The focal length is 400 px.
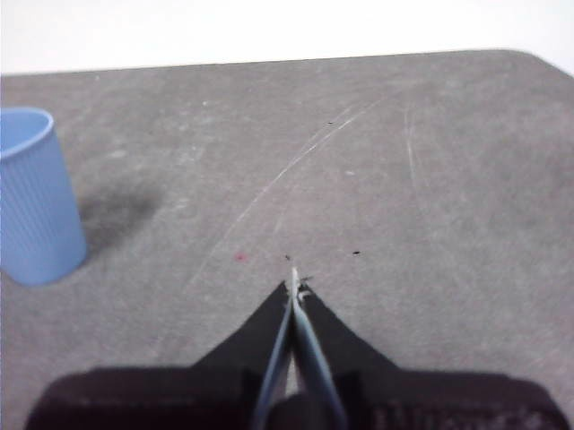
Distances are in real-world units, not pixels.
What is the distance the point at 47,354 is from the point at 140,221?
0.434 feet

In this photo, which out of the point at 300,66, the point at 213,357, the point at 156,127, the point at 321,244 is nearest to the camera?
the point at 213,357

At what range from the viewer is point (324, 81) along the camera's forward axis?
0.613m

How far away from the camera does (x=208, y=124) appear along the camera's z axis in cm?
50.9

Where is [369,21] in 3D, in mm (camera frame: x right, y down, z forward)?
(124, -320, 674)

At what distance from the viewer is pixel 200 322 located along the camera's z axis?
0.855 ft

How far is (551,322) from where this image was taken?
0.247 metres

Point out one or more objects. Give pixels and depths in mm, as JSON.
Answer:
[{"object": "cup", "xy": [34, 197], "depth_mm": 258}]

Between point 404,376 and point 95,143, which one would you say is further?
point 95,143

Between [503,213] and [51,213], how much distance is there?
34.1 centimetres

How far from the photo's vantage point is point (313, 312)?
0.105 meters

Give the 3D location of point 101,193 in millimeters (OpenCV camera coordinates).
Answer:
(-185, -19, 390)

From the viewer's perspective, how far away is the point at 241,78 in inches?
25.50

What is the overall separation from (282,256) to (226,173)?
140 millimetres

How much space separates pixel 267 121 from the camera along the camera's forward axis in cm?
50.8

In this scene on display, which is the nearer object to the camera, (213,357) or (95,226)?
(213,357)

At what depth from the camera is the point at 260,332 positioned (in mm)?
93

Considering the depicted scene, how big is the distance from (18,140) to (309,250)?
22.8cm
